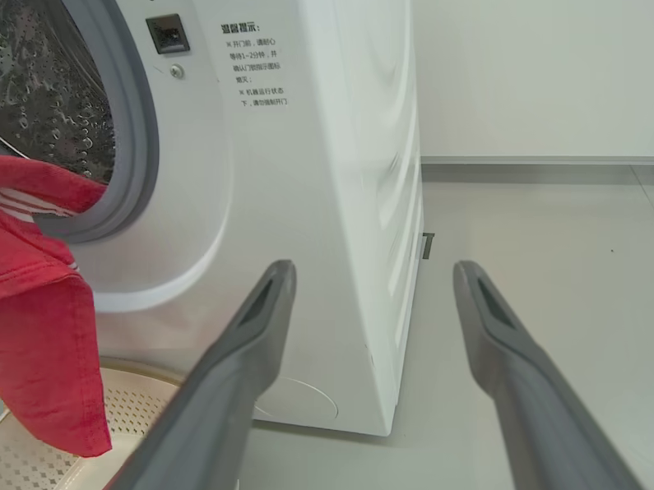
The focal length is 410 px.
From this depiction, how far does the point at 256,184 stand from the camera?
26.1 centimetres

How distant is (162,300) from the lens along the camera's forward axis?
1.190 ft

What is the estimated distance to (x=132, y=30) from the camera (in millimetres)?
241

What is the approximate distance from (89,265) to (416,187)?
17.74 inches

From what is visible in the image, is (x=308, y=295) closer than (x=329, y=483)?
Yes

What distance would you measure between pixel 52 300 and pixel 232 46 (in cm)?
22.5

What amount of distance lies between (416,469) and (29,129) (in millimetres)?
612

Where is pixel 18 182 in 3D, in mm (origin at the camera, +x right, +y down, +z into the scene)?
(-221, -45, 306)

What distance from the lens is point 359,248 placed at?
29.7 cm

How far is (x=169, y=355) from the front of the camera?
16.48 inches

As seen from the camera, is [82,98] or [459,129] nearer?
[82,98]

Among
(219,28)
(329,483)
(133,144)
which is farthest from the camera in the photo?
(329,483)

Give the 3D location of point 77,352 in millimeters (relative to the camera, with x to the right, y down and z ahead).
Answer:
(-194, 84, 322)

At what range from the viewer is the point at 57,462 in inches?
18.46

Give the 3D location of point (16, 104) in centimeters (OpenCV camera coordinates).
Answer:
(-37.2, -16.9, 51.3)

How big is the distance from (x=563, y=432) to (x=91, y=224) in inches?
14.58

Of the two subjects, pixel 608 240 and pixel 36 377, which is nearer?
pixel 36 377

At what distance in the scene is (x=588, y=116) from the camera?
70.8 centimetres

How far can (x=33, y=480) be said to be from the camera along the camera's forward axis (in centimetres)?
44.6

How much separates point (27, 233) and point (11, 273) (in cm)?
2.9

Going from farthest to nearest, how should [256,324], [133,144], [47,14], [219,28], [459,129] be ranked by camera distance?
[459,129], [47,14], [133,144], [219,28], [256,324]

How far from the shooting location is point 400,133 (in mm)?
477

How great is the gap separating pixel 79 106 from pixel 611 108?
86.0 centimetres
